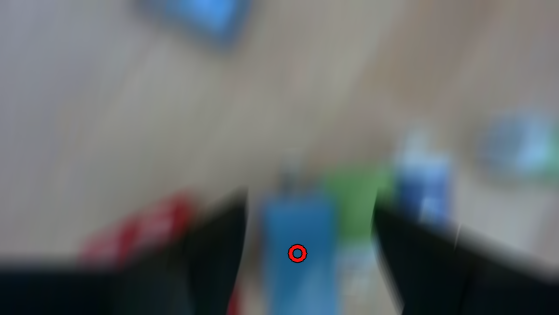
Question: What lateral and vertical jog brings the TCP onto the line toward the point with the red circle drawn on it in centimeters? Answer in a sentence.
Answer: Go 0.4 cm left and 1.3 cm down.

